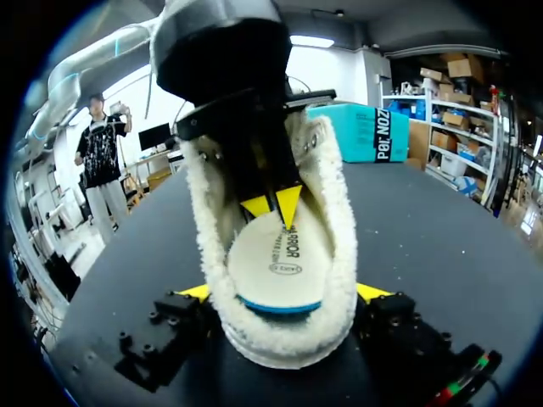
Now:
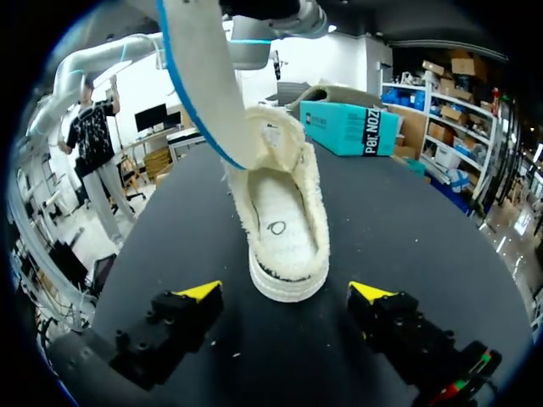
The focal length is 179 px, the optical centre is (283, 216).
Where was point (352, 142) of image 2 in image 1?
[363, 145]
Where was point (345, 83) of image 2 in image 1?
[347, 98]
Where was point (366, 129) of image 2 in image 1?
[376, 131]
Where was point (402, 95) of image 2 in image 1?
[403, 106]
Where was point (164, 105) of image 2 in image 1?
[167, 125]
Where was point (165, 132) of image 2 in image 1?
[168, 152]
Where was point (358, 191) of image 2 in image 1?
[379, 197]
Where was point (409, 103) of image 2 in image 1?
[410, 114]
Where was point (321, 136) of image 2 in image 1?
hidden
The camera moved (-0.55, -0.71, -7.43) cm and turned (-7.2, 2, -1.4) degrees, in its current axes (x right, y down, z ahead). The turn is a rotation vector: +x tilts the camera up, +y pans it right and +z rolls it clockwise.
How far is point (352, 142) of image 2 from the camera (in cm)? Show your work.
In image 1: (363, 145)
Lens distortion: too large to triangulate
Depth by eye ≈ 43.6 cm
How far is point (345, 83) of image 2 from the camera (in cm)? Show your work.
In image 1: (347, 98)
Lens distortion: too large to triangulate
Depth by eye ≈ 279.5 cm
